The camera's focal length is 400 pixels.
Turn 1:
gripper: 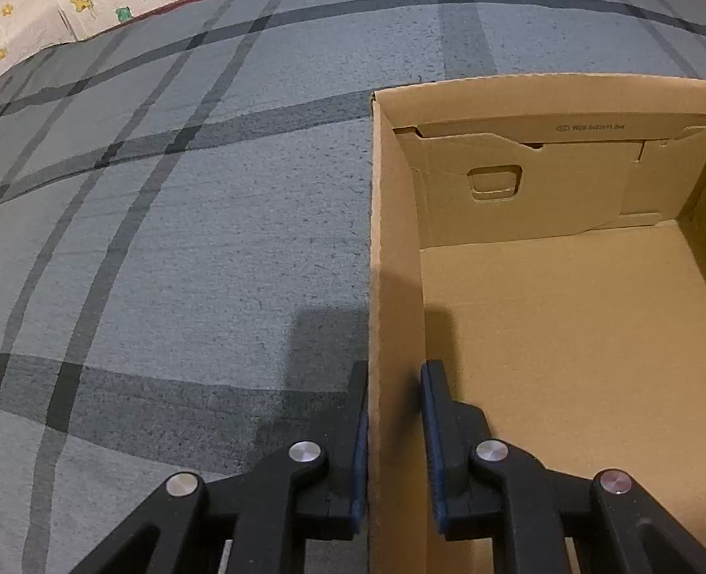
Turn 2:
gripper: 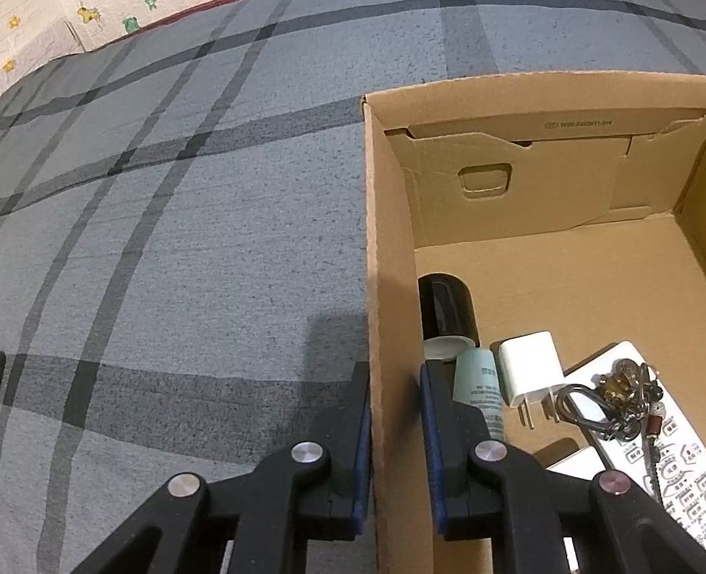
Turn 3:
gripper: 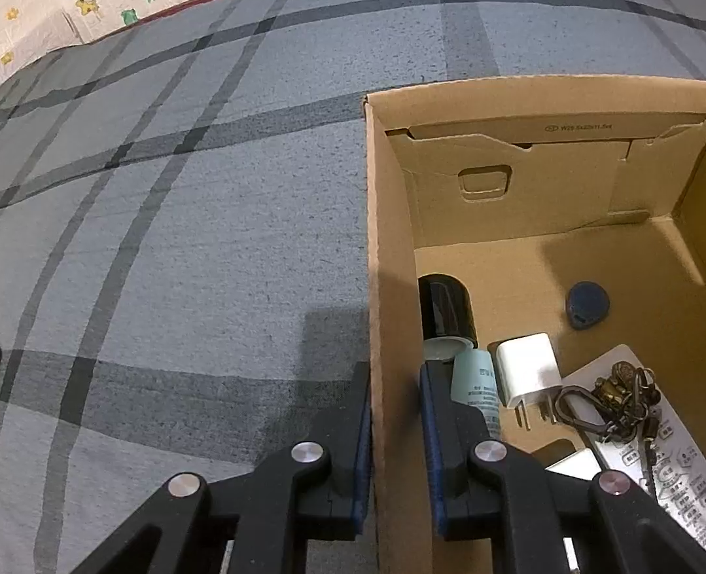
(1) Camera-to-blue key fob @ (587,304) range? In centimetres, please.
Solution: It's roughly 20.5 centimeters from the lens.
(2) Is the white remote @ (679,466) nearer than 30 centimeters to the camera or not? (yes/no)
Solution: yes
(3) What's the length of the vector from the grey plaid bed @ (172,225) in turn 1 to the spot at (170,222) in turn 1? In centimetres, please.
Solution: About 0.6 centimeters, straight-line.
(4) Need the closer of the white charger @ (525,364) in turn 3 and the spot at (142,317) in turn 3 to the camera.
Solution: The white charger @ (525,364) in turn 3 is nearer the lens.
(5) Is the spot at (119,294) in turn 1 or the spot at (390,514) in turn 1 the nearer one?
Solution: That would be the spot at (390,514) in turn 1.
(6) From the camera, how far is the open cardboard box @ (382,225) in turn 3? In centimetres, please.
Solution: Looks like 14.0 centimeters.
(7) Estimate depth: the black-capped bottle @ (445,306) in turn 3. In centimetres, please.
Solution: About 19.9 centimeters from the camera.
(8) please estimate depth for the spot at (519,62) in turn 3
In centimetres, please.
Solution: Close to 36.1 centimeters.
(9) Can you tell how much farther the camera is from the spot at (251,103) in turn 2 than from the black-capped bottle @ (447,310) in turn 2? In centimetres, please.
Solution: 23.5 centimeters.
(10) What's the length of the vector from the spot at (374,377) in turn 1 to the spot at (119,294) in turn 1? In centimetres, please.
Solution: About 26.2 centimeters apart.
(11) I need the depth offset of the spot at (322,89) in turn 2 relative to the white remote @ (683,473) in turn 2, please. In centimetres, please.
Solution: 28.4 centimeters more distance.
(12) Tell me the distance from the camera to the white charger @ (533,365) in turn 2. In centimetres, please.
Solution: About 17.6 centimeters.
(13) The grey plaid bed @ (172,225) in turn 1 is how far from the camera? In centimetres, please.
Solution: Looks like 31.4 centimeters.
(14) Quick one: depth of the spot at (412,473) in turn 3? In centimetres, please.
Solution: The spot at (412,473) in turn 3 sits about 11.2 centimeters away.
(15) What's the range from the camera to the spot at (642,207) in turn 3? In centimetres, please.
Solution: Maybe 21.7 centimeters.
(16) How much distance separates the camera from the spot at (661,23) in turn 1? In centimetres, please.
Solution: Maybe 39.3 centimeters.
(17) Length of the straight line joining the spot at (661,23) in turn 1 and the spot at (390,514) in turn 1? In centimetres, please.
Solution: That's roughly 73.7 centimeters.
